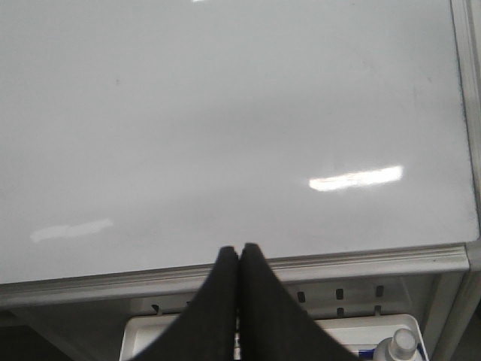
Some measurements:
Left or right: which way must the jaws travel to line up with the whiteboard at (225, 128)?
left
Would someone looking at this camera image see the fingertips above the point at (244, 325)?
yes
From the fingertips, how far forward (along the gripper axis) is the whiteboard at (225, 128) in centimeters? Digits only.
17.7
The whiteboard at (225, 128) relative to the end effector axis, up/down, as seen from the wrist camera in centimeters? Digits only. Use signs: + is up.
0.4
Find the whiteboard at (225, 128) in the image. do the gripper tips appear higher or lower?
lower
